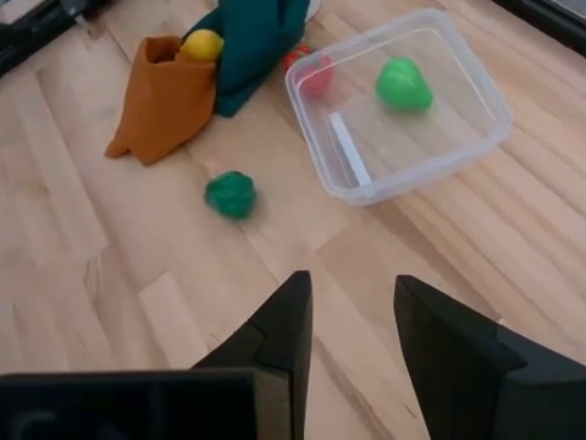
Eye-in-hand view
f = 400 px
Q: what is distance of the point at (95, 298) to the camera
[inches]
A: 17.8in
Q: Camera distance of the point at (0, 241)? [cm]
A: 53.0cm
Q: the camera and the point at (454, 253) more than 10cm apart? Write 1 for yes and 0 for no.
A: 1
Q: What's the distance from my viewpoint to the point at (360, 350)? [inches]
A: 13.8in
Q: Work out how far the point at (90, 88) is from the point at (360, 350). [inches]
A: 21.2in
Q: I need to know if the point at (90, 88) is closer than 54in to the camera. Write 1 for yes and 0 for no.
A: 1
